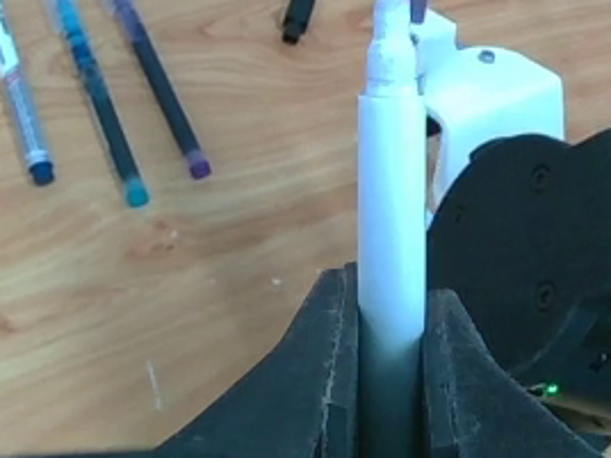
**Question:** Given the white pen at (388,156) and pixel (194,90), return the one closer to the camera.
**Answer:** white pen at (388,156)

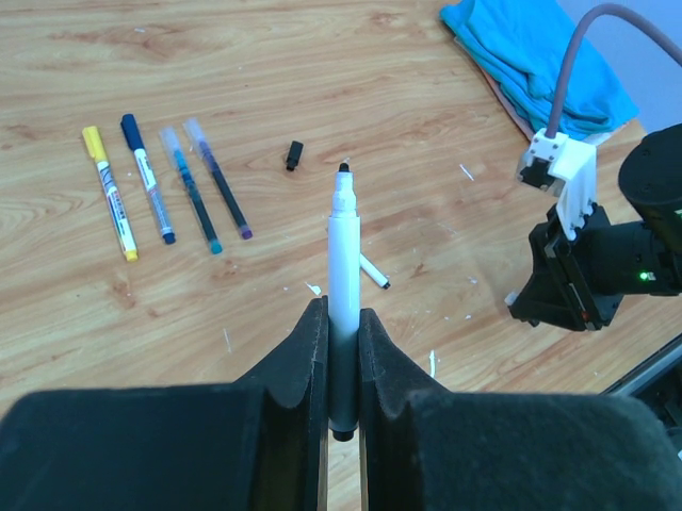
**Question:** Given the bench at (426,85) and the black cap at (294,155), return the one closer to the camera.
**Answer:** black cap

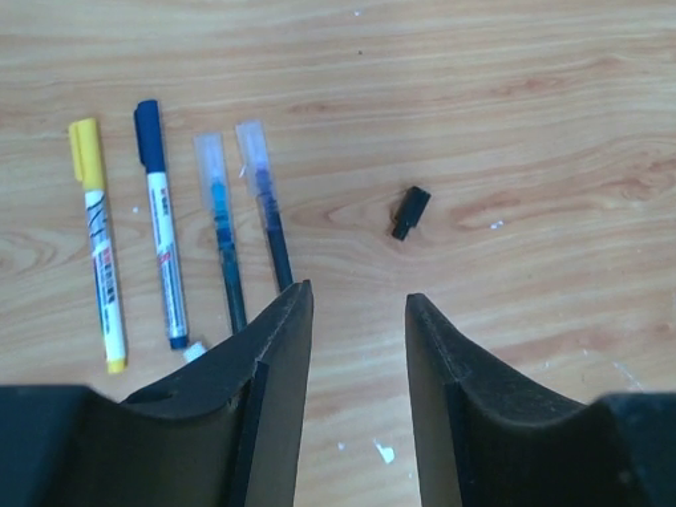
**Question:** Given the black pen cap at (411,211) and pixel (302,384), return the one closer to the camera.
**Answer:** pixel (302,384)

